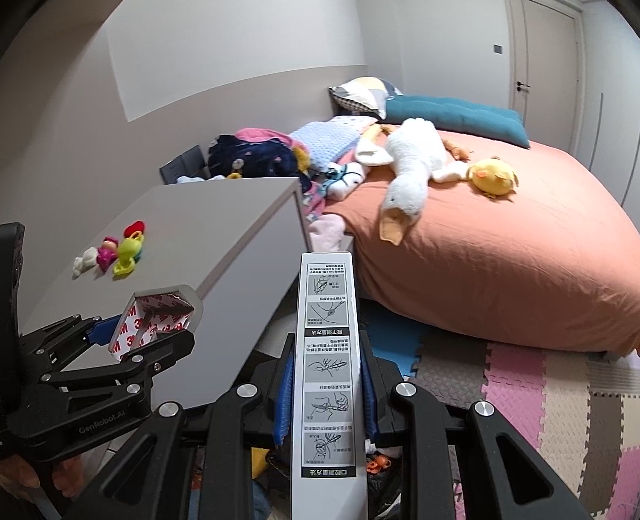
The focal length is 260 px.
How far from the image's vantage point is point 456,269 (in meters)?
0.74

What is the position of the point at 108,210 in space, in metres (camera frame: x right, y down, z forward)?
(-0.566, -0.143, 0.522)

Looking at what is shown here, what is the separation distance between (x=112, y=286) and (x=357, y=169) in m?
0.90

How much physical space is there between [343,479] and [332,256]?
0.334ft

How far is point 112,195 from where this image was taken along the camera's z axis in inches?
20.65

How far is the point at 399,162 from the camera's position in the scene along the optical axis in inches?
36.53

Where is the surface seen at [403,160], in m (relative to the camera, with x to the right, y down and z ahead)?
(0.313, -0.382, 0.910)

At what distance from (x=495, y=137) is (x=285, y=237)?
1.77 m

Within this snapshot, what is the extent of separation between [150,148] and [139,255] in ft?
1.47

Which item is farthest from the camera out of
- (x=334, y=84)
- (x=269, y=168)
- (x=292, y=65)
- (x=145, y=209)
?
(x=334, y=84)

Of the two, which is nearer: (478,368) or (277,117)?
(478,368)

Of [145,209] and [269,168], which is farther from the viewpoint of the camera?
[269,168]

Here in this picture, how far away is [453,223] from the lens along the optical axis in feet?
2.48

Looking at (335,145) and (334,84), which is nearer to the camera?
(335,145)

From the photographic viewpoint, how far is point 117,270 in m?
0.33

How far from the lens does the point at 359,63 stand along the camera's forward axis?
206.3cm

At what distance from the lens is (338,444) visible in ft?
0.23

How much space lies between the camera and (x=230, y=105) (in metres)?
0.85

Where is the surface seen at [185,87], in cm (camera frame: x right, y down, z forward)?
(-44.2, -57.5, 63.7)

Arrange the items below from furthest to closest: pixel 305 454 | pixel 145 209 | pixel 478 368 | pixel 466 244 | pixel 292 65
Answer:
pixel 292 65 → pixel 478 368 → pixel 466 244 → pixel 145 209 → pixel 305 454

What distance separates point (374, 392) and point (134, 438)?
77 mm

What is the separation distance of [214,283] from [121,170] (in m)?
0.55

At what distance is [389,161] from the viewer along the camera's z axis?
978 millimetres
